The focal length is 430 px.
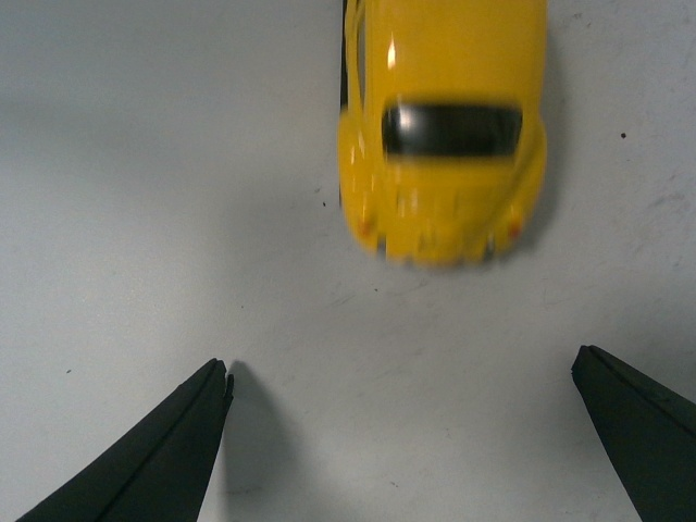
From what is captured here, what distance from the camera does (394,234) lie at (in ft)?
0.306

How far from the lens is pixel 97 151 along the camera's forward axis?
0.114 metres

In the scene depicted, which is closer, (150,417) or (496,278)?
(150,417)

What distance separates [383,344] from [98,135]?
93mm

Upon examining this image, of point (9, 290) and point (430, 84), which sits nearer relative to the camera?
point (430, 84)

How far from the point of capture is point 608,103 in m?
0.114

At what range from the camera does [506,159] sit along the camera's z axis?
0.279 feet

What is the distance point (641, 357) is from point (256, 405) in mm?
93

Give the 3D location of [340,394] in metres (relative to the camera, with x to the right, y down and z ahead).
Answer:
(-0.002, 0.031, 0.104)

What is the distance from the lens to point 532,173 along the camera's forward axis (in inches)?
3.74

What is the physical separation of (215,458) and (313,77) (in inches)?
3.77

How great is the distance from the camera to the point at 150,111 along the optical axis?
115 millimetres

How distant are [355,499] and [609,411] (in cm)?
5.9

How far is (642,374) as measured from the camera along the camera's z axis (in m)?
0.086

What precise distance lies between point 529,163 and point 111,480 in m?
0.097

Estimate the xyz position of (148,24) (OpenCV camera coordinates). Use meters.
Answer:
(-0.055, -0.067, 0.118)

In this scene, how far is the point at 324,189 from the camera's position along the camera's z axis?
0.110 m

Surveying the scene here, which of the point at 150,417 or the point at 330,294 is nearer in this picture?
the point at 150,417

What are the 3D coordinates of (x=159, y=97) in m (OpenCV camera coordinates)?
(-0.051, -0.045, 0.115)

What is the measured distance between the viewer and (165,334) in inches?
4.18
